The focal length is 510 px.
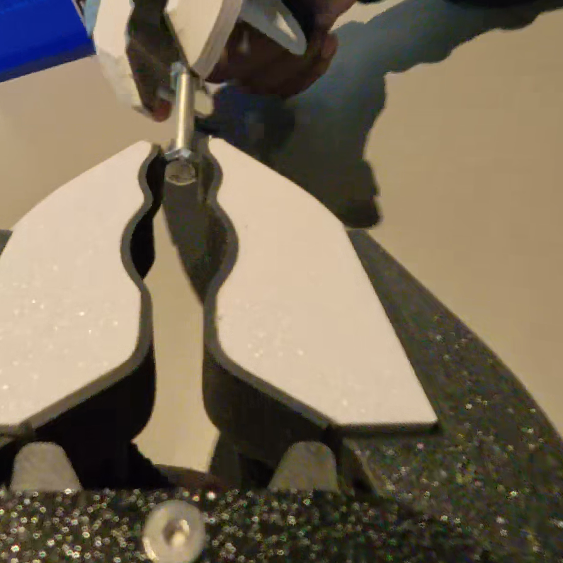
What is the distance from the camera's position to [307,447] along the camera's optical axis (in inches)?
2.71

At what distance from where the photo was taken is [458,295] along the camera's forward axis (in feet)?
0.680

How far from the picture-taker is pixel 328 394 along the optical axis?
0.243ft

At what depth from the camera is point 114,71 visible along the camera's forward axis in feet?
0.502

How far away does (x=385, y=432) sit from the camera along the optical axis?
0.238ft

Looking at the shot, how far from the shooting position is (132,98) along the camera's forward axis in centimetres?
14.8

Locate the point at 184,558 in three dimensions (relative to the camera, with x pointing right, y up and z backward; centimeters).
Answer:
(-1.1, -2.6, -5.4)

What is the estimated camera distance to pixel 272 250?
0.309 feet

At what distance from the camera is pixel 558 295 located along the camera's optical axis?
202 mm

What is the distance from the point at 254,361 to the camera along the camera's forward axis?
7.6cm
